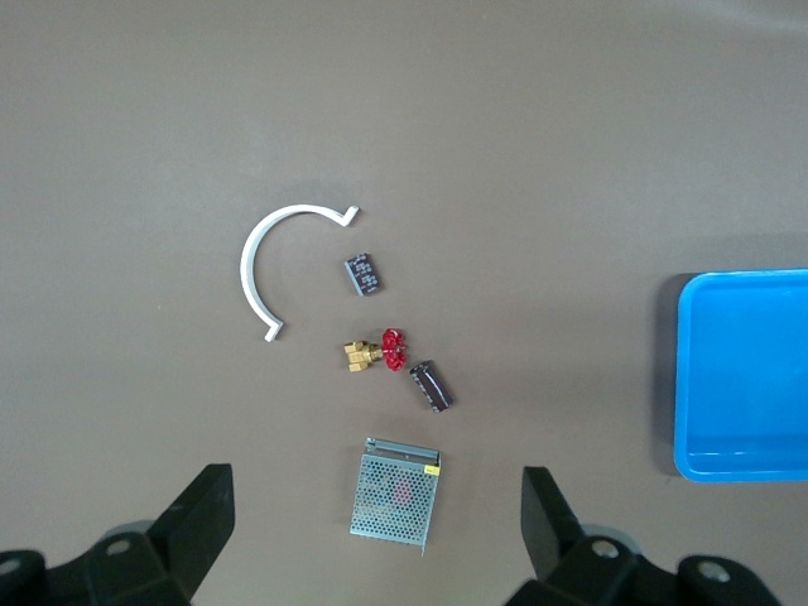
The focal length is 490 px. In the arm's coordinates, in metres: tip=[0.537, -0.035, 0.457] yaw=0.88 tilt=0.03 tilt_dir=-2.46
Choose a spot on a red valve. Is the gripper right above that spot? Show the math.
Red valve: at (394, 347)
Going straight down, the gripper lands at: (411, 327)
Error right in the picture ~ -0.019 m
Error up in the picture ~ -0.020 m
Picture right, in the arm's axes = (cos(yaw), sin(yaw)) = (cos(0.88), sin(0.88)) = (0.637, 0.771)
Picture up, in the arm's axes = (-sin(yaw), cos(yaw)) = (-0.771, 0.637)
Move = error right * picture right + error up * picture up = -0.019 * (0.637, 0.771) + (-0.020) * (-0.771, 0.637) = (0.003, -0.027) m
Target = tip + move = (0.537, -0.035) + (0.003, -0.027) = (0.540, -0.062) m
Length of the move = sqrt(0.003**2 + (-0.027)**2) = 0.027 m
Lined up (within 0.02 m)? 0.027 >= 0.02, so no
